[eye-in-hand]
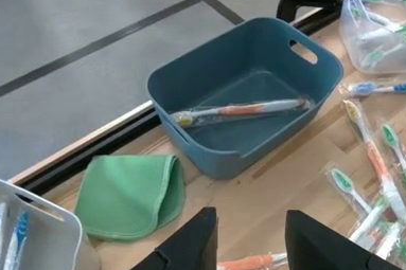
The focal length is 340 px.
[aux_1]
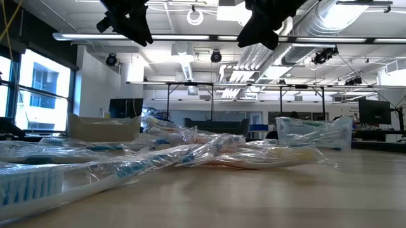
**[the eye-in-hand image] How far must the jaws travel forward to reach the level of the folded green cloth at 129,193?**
Roughly 24.3 centimetres ahead of the tips.

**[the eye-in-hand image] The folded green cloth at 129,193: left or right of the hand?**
I'm going with left.

